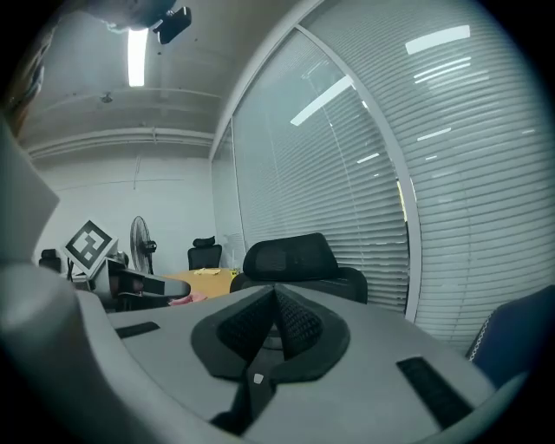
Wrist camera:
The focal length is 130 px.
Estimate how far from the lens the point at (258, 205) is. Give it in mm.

About 899 mm.

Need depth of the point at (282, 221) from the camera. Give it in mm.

About 719 mm.

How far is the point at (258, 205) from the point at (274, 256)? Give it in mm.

About 463 mm.

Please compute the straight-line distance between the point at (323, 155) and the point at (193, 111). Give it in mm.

About 2577 mm.

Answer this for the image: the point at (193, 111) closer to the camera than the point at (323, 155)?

No.

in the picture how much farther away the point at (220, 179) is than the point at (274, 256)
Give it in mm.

About 1079 mm.

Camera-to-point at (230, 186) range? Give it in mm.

About 1314 mm.

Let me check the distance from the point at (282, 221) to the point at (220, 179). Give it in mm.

About 1284 mm.

